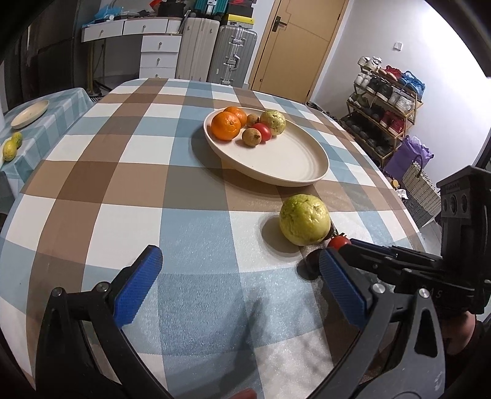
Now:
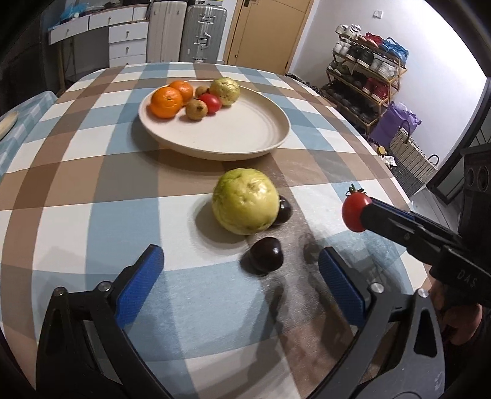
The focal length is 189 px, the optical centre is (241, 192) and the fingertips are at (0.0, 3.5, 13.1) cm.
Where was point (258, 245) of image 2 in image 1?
[312, 255]
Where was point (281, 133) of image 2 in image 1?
[321, 167]
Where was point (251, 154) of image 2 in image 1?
[300, 183]
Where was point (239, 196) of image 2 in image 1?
[309, 215]
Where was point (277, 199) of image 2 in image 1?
[329, 220]
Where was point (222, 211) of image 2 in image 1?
[292, 226]
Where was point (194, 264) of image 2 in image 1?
[262, 268]
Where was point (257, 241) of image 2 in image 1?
[312, 251]
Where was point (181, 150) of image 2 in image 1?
[245, 171]
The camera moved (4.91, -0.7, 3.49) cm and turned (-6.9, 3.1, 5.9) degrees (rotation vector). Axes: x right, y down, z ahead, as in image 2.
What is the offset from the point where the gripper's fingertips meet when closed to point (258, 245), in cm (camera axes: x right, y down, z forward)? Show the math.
In image 1: (312, 255)
Lens distortion: too large to triangulate
Depth ≈ 12.6 cm
Right of the camera ≈ 1.2 cm
Down from the camera ≈ 3.7 cm
From the fingertips = (right, down, depth) - fingertips = (1.2, 3.7, 12.6) - (0.0, 3.5, 13.1) = (1.2, 0.2, -0.5) cm
If I closed now, would that point be between the fingertips? yes
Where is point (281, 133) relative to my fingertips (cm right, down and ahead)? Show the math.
In image 1: (321, 167)
Lens distortion: too large to triangulate
Depth ≈ 23.5 cm
Right of the camera ≈ 5.3 cm
Down from the camera ≈ -7.7 cm
From the fingertips = (right, down, depth) - fingertips = (5.3, -7.7, 23.5) - (0.0, 3.5, 13.1) = (5.3, -11.2, 10.4) cm
If I closed now, would that point be between the fingertips? no
